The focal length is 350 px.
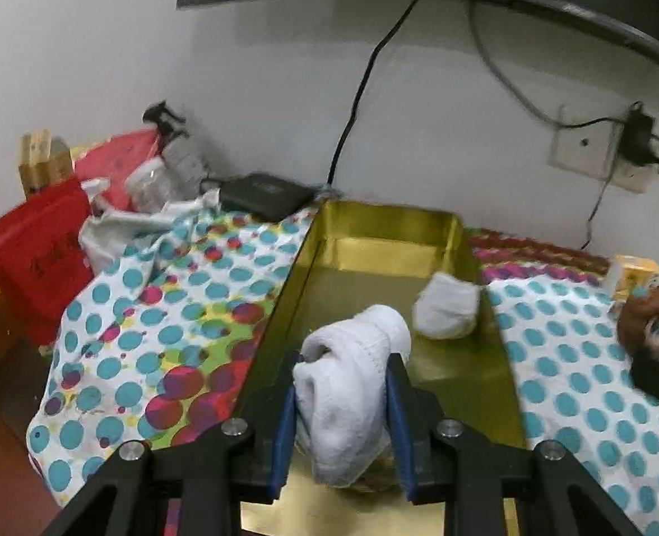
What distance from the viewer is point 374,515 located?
158mm

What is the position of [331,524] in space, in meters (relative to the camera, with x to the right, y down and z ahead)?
(0.000, 0.143, 0.153)

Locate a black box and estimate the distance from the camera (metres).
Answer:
(263, 197), 0.458 metres

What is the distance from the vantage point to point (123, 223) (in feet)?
1.26

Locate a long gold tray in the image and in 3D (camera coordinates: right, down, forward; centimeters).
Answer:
[386, 227], at (6.6, -4.6, 39.3)

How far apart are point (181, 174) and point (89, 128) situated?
371 millimetres

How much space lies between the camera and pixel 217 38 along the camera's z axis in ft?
1.41

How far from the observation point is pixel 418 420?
0.252 feet

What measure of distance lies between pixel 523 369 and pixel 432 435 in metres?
0.23

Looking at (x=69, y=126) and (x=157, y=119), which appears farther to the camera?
(x=69, y=126)

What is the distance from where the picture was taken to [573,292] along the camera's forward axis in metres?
0.34

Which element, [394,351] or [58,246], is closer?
[394,351]

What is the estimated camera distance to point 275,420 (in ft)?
0.26

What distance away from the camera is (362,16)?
36.4 centimetres

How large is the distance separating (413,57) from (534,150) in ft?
0.66

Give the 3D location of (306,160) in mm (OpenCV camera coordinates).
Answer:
(-35, -162, 504)

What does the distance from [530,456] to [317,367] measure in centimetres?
6.4

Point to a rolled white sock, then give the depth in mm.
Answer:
(350, 387), 94 mm

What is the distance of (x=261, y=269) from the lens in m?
0.36

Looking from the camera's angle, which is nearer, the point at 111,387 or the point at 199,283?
the point at 111,387
